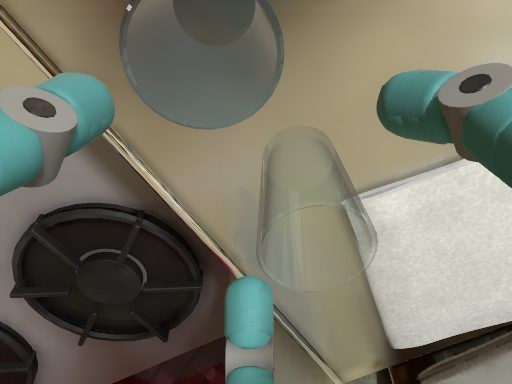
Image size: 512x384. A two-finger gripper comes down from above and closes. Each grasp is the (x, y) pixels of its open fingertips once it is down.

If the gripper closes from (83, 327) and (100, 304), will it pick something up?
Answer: No

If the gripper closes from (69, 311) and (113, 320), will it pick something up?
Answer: Yes

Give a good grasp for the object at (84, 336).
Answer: [[80, 312], [103, 319]]

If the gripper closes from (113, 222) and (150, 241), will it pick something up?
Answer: Yes

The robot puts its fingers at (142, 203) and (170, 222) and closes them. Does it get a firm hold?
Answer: No

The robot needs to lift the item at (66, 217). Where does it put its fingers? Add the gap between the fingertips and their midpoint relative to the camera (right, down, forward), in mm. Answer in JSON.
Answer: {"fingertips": [[114, 234], [141, 245]], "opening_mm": 30, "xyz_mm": [-134, 51, 467]}

